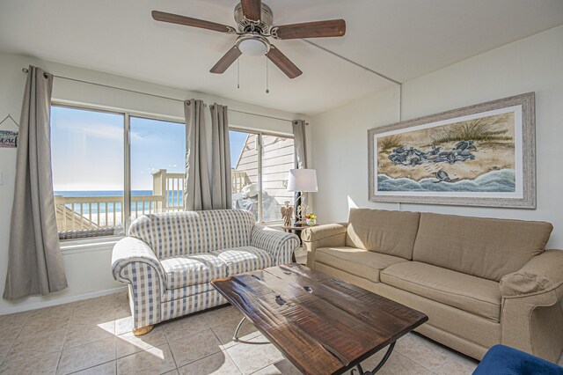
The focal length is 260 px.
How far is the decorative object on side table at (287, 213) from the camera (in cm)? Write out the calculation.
Edge pixels: (286, 200), (286, 225)
Actual size ~ 36.8 cm
Size in the image = 225 - 200 = 25 px
Distance from the camera = focal length * actual size / size in the image = 260 * 36.8 / 25 = 382.7 cm
